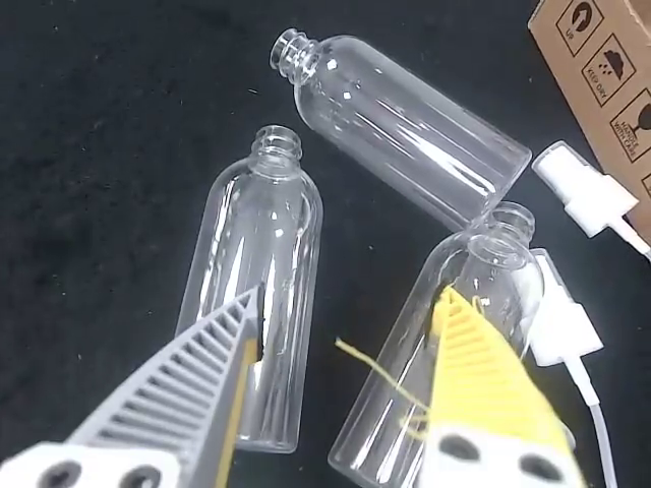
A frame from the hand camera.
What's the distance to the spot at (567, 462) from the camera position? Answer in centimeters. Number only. 7.3
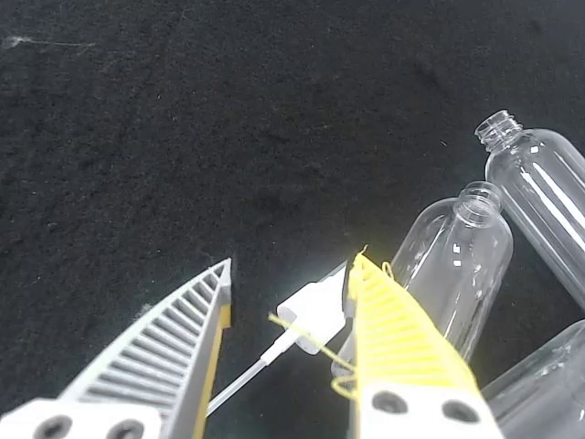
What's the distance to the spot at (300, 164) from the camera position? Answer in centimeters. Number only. 21.9
